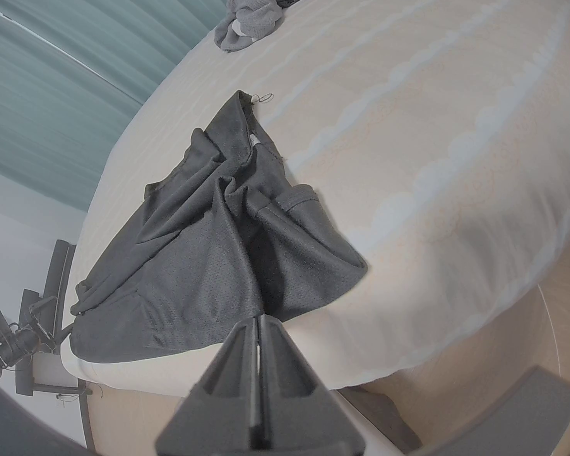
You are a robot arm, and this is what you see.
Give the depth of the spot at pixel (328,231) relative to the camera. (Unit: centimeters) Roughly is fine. 11 cm, roughly.
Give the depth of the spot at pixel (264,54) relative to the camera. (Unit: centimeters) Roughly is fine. 25 cm, roughly.
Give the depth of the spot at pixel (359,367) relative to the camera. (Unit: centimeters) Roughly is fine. 9 cm, roughly.
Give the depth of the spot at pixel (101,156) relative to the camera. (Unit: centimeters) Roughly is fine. 136 cm, roughly.
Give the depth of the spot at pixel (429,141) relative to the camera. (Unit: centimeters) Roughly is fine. 10 cm, roughly.
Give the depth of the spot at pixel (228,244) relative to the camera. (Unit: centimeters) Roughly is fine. 13 cm, roughly.
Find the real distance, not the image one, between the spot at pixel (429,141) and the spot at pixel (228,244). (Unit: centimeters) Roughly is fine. 14 cm
